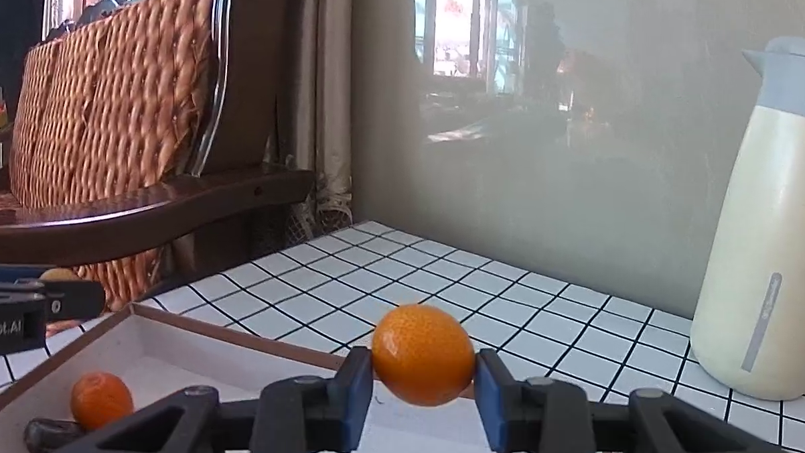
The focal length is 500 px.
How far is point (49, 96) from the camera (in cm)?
109.7
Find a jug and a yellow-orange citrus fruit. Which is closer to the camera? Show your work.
Jug: pixel (791, 238), depth ~ 28.6 cm
Yellow-orange citrus fruit: pixel (422, 353), depth ~ 13.7 cm
Depths: 13.7 < 28.6
Closer to the camera: yellow-orange citrus fruit
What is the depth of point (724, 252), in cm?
34.1
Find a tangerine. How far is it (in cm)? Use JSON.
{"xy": [99, 399], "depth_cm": 24.7}
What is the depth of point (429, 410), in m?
0.284
